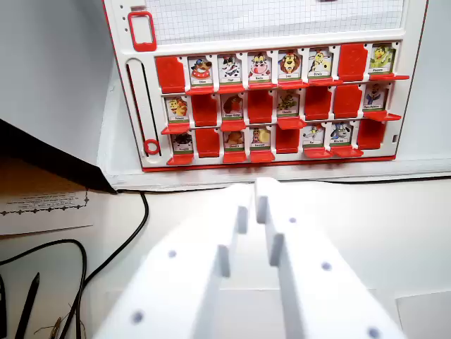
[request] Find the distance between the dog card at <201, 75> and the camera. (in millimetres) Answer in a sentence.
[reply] The range from the camera to the dog card at <201, 75> is 268 millimetres.
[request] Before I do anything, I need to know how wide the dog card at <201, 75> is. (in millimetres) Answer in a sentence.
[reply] The dog card at <201, 75> is roughly 23 millimetres across.
